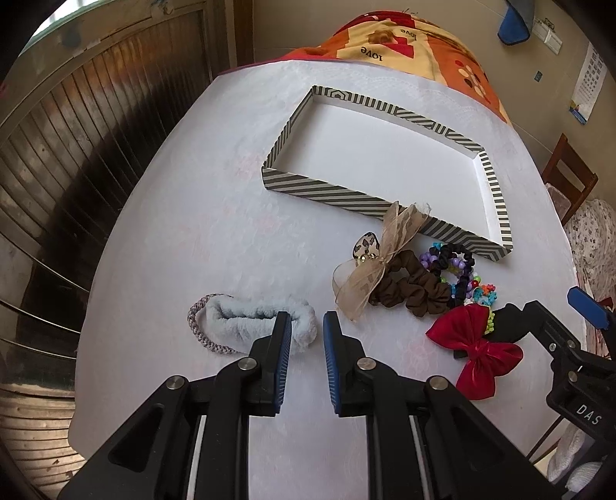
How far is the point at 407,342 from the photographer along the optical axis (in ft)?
0.672

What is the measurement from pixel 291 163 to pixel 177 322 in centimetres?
22.8

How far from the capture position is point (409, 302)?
206mm

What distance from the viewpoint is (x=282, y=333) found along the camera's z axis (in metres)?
0.099

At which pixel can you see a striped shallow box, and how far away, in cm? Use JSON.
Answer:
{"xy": [339, 199], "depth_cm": 24.9}

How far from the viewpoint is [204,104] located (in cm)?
34.4

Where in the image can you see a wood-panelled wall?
[77, 135]

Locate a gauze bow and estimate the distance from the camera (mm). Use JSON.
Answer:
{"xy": [408, 287], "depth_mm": 206}

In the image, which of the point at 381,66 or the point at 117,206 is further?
the point at 381,66

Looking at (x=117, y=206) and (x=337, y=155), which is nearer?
(x=337, y=155)

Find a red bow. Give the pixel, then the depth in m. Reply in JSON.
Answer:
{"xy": [476, 348], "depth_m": 0.169}

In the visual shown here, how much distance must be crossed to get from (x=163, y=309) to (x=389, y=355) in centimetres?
22.1

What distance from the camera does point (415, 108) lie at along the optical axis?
354mm

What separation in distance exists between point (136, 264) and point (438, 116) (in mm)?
553

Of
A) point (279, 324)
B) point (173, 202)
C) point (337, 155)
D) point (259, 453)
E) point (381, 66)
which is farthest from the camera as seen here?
point (381, 66)

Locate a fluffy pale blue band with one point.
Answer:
(246, 319)

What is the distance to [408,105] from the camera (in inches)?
13.92

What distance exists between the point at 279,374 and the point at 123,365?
20.6 cm

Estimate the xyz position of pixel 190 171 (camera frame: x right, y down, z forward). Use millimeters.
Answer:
(-156, -114, 272)

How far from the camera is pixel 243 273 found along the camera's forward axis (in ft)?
0.726

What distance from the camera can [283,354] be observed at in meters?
0.092

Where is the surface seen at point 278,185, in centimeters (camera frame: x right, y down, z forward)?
(-3.4, -8.1, 25.6)
